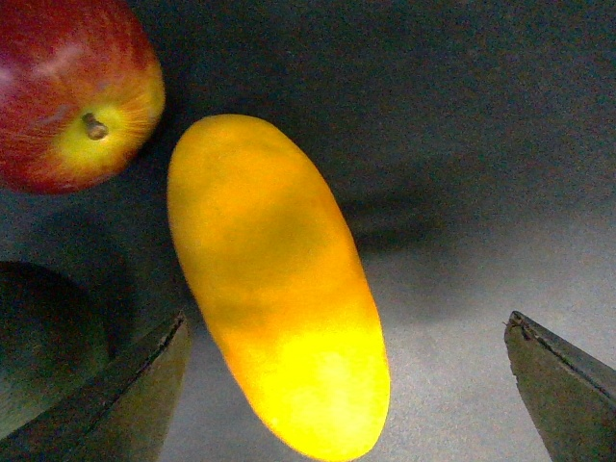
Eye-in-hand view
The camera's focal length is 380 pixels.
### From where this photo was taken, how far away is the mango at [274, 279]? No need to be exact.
The range from the camera to the mango at [274, 279] is 108 millimetres.

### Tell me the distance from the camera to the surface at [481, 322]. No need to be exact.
In this image, the depth of the surface at [481, 322] is roughly 151 millimetres.

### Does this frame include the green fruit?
Yes

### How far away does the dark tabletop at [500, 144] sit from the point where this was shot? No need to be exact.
The range from the camera to the dark tabletop at [500, 144] is 152 millimetres.

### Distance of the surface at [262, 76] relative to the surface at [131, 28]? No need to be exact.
The surface at [131, 28] and the surface at [262, 76] are 57 millimetres apart.

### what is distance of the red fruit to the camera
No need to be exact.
Seen from the camera, the red fruit lies at a depth of 102 millimetres.

